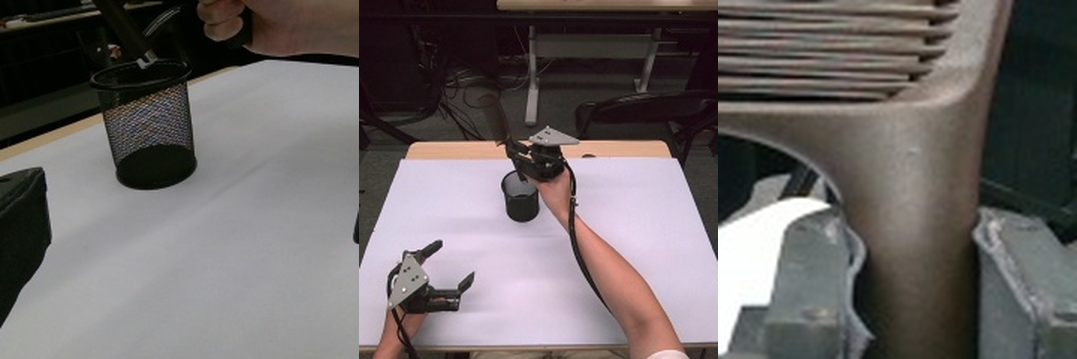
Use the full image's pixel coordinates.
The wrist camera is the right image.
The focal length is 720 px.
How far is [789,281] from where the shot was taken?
0.257 ft

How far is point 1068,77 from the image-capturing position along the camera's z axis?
146.4cm

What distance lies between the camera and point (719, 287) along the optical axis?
1.351ft

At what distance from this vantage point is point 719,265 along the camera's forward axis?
17.02 inches

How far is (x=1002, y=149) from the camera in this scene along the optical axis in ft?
5.271

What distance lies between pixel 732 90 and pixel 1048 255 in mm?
45

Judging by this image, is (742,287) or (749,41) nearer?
(749,41)

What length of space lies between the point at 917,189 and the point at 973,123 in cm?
1.2

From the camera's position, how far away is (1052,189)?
1570mm

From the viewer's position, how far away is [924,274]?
0.306 feet

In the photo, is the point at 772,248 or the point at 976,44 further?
the point at 772,248

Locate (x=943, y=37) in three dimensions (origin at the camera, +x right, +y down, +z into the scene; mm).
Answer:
(6, -19, 97)

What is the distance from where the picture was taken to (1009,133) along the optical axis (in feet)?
5.207

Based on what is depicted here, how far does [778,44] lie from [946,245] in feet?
0.111

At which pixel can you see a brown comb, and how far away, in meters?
(913,228), 0.092 meters

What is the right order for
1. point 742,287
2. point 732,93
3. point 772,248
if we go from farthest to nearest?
point 772,248, point 742,287, point 732,93

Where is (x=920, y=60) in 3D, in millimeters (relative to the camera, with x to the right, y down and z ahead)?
(3, -15, 96)
